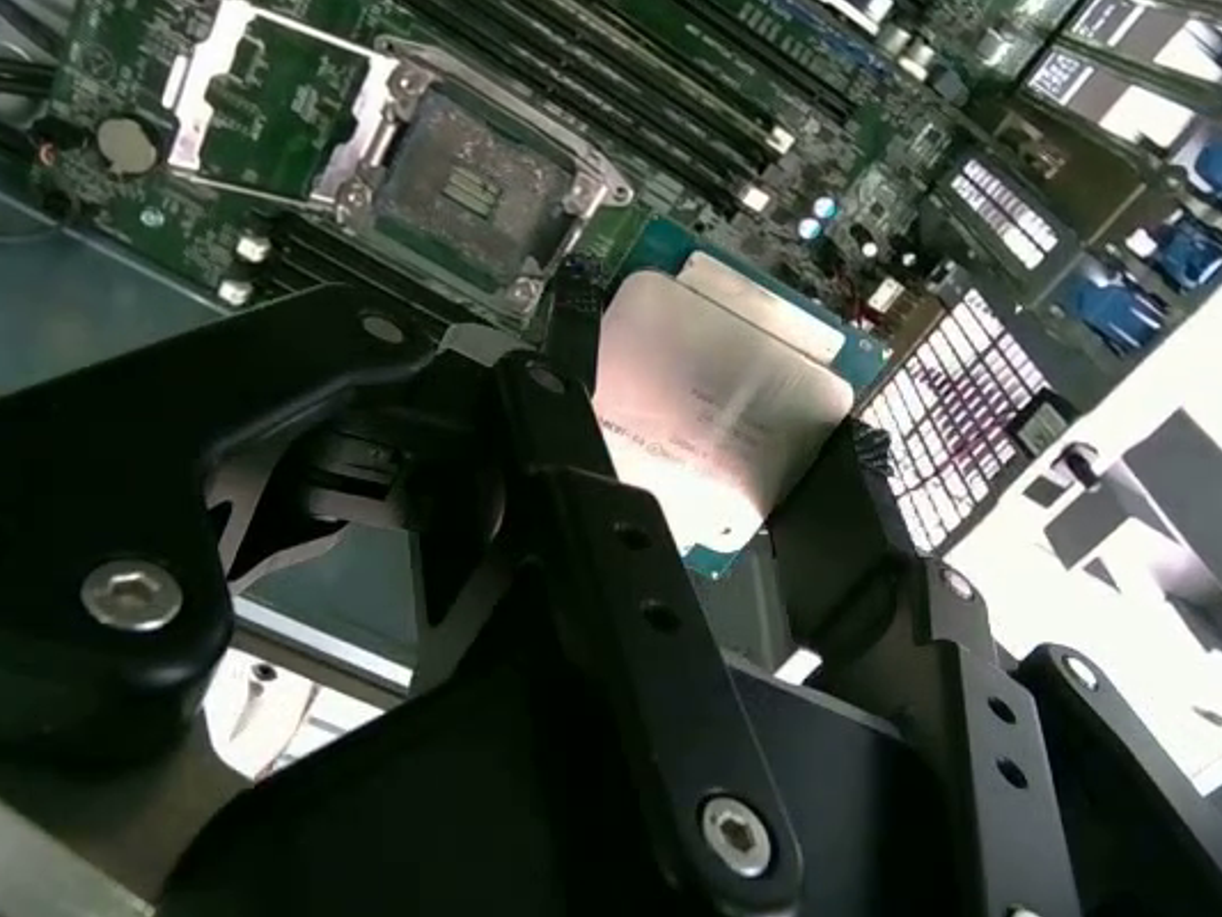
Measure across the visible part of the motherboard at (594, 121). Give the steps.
Actual span ≈ 33.1 cm
Edge pixels: (42, 121), (970, 121)
Span in the image = 970 - 42 = 928 px
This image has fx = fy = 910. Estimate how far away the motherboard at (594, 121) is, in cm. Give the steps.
Distance from the camera = focal length · actual span / span in the image = 910 · 33.1 / 928 = 32.5 cm
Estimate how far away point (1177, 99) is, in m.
0.236
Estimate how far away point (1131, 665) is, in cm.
49.3
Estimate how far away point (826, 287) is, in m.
0.352
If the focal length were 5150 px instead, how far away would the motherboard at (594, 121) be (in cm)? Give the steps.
Distance from the camera = focal length · actual span / span in the image = 5150 · 33.1 / 928 = 183.7 cm
